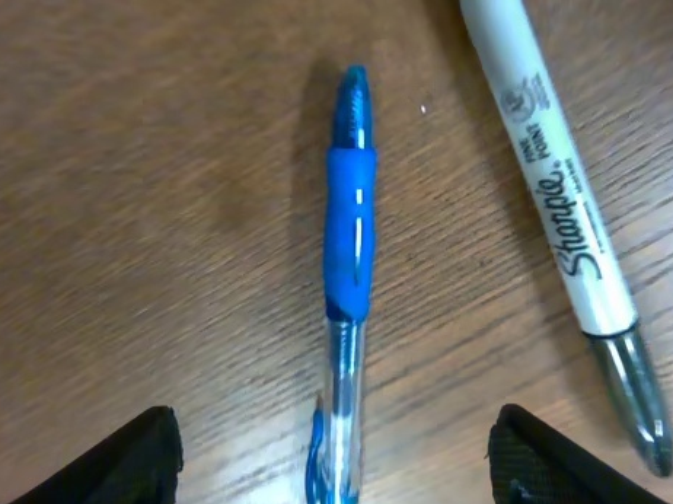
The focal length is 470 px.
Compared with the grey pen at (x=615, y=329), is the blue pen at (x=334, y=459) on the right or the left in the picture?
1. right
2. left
2
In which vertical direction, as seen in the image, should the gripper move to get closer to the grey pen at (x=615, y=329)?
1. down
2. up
2
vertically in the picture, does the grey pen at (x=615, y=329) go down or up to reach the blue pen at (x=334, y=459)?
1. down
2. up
1
